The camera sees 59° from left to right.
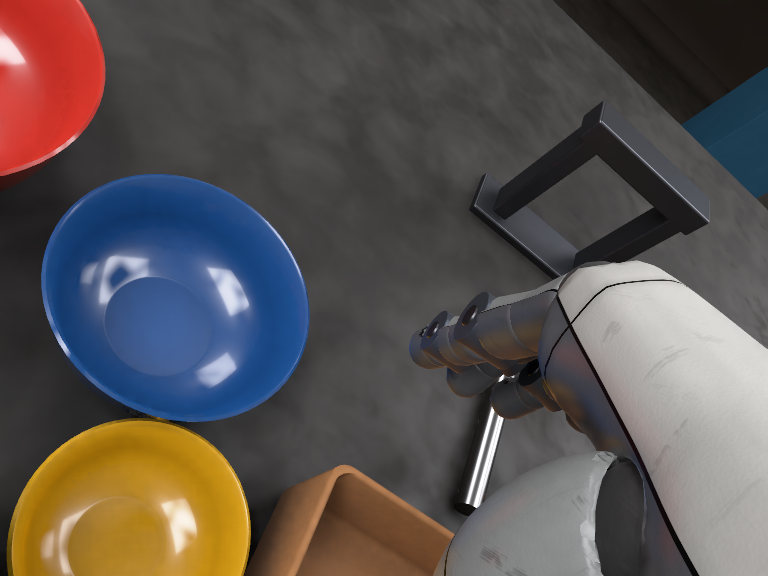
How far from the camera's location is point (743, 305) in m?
0.71

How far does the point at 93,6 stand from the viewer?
0.40m

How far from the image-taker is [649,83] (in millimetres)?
2991

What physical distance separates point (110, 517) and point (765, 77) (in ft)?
6.04

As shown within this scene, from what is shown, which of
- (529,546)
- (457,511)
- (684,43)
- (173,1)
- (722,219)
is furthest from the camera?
(684,43)

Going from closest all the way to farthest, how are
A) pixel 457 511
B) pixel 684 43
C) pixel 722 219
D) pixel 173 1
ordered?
pixel 457 511 → pixel 173 1 → pixel 722 219 → pixel 684 43

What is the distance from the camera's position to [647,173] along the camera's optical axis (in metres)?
0.45

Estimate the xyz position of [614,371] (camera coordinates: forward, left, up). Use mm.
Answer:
(107, -36, -13)

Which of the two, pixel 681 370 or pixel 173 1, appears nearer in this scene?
pixel 681 370

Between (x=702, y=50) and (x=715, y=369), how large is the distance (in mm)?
3491

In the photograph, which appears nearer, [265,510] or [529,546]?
[529,546]

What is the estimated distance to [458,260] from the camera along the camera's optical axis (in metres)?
0.49

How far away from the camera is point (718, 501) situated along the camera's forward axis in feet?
0.25

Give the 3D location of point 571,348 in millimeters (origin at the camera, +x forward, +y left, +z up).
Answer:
(120, -33, -11)

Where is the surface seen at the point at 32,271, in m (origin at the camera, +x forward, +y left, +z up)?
(0.316, 0.165, 0.008)

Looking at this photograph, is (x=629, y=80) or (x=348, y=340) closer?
(x=348, y=340)

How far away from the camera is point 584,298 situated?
0.415ft

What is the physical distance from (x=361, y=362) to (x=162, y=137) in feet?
0.57

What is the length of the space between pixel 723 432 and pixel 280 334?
27.1 centimetres

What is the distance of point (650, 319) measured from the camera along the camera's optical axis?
0.364 ft

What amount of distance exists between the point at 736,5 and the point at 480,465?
3.20 meters

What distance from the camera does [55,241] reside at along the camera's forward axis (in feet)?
0.91

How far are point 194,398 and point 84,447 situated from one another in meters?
0.06
